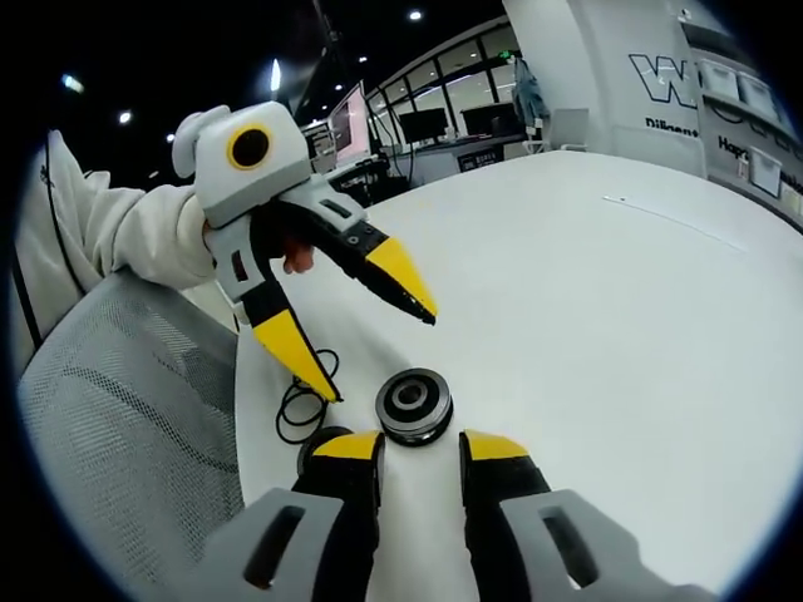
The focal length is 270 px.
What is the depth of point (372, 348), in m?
0.21
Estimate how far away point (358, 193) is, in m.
3.23
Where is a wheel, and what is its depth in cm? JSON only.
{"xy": [414, 409], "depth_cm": 12.9}
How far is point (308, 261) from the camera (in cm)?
18.9
